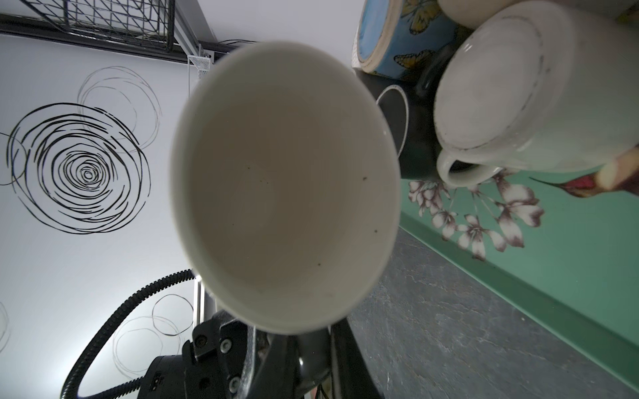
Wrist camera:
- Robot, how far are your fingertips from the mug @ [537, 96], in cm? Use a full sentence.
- The gap from the gripper tips to the mug @ [537, 96] is around 14.5 cm.
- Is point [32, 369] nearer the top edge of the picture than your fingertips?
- No.
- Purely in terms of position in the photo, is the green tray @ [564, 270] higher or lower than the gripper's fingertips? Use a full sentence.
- In the photo, the green tray @ [564, 270] appears higher than the gripper's fingertips.
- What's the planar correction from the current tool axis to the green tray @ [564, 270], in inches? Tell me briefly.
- Shift 6.9 in to the right and 0.9 in down.
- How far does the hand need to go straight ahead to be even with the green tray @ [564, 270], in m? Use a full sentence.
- Measured along the approach axis, the fingertips are short of the green tray @ [564, 270] by 0.057 m.
